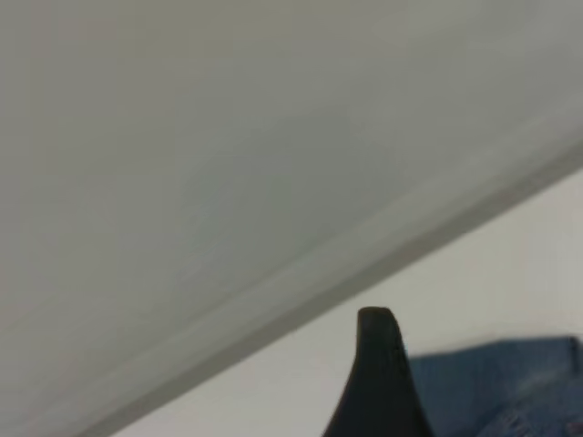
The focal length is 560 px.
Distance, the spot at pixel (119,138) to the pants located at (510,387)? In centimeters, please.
Close to 44.7 centimeters.
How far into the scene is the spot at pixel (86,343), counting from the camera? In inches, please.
22.9 inches or so.
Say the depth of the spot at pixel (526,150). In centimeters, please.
The depth is 70.1 centimeters.
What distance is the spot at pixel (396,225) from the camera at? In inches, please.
Around 27.2 inches.
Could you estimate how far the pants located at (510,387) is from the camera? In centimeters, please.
Approximately 57.6 centimeters.
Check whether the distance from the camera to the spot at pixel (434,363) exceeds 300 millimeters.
Yes.
